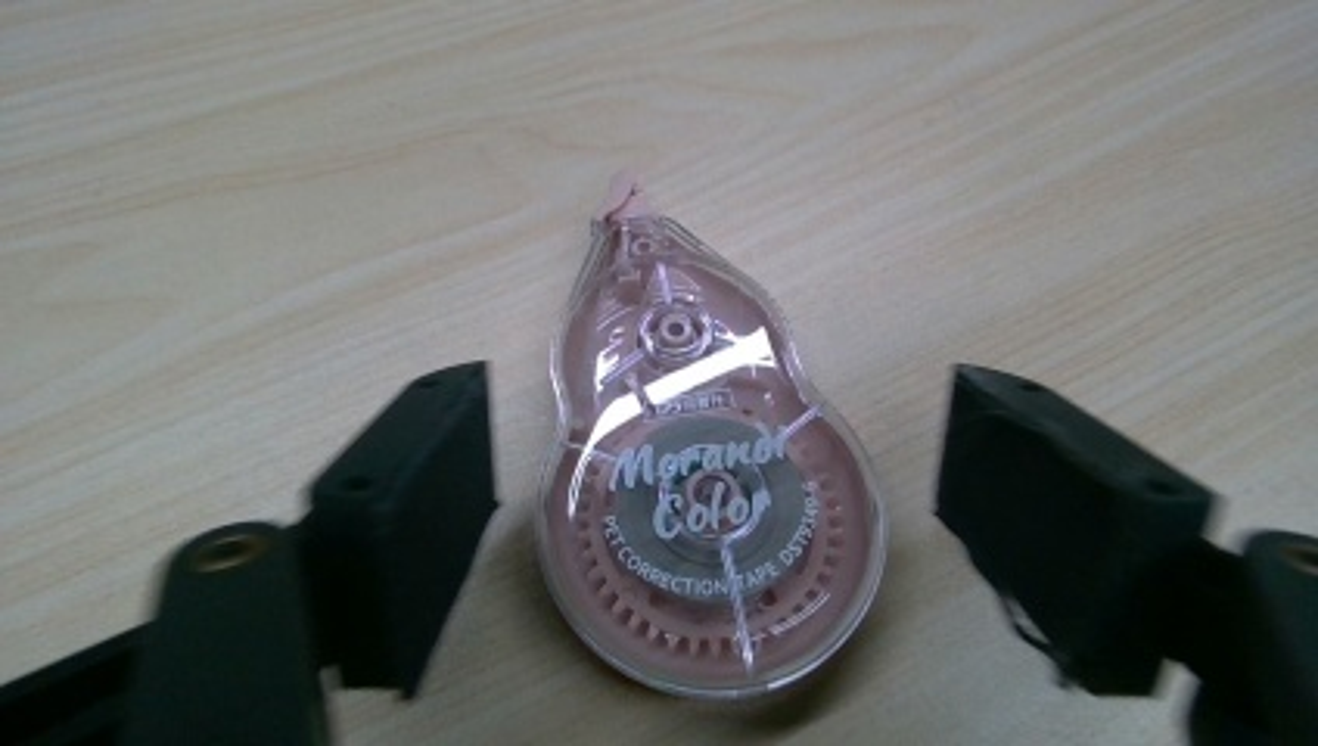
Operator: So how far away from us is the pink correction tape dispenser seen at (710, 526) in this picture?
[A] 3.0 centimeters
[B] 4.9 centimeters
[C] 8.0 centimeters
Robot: C
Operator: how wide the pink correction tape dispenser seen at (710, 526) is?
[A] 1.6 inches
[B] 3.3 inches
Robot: A
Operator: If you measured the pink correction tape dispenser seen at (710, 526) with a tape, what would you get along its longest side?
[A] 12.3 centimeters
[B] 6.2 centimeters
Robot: B
